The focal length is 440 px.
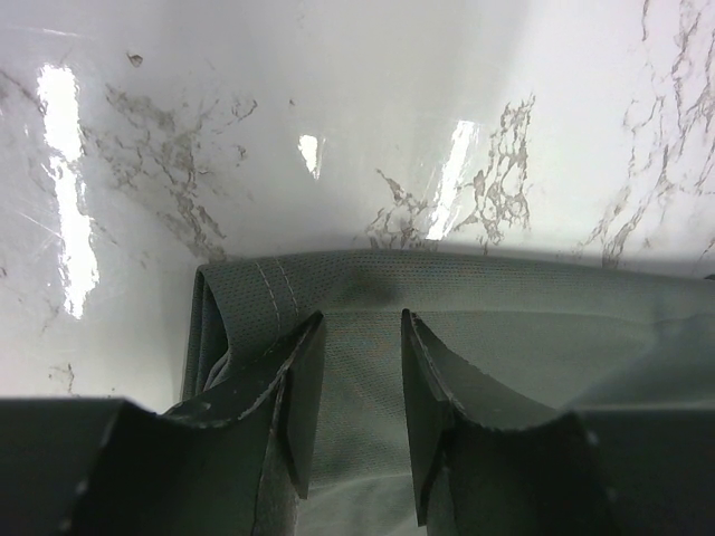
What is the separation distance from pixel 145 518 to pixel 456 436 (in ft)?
0.135

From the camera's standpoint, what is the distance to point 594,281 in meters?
0.191

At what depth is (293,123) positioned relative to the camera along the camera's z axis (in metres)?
0.116

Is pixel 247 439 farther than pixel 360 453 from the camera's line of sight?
No

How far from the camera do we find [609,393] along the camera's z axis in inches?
10.14

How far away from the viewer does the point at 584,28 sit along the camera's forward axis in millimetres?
134

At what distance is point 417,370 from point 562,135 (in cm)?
10.3

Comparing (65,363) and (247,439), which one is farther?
(65,363)

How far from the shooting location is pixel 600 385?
250 mm

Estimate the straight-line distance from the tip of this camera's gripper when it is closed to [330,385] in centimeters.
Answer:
3.4

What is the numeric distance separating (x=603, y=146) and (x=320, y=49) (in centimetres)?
11.4

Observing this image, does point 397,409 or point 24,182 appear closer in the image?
point 24,182

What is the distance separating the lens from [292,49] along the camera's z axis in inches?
4.20

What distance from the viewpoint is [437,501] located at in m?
0.079

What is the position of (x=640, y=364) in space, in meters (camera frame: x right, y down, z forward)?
(0.164, 0.056, 0.257)

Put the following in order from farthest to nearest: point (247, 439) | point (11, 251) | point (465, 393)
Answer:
point (11, 251) → point (465, 393) → point (247, 439)

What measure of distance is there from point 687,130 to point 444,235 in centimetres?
11.4

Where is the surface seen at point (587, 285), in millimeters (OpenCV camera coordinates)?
(97, 7, 190)

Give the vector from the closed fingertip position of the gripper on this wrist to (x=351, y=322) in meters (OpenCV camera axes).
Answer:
(-0.003, 0.000, 0.008)

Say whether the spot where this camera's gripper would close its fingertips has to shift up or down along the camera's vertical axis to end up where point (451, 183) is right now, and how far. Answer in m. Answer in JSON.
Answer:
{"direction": "up", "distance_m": 0.047}

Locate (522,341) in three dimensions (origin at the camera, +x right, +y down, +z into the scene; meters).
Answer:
(0.073, 0.033, 0.202)

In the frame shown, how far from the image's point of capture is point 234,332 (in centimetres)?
12.6

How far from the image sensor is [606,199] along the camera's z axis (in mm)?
177

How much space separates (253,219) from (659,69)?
151 millimetres

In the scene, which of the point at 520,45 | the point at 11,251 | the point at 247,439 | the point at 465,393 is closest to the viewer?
the point at 247,439

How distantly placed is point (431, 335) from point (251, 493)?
6.9 cm

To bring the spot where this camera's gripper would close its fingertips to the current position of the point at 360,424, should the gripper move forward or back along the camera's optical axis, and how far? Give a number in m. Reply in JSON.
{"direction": "forward", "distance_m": 0.036}
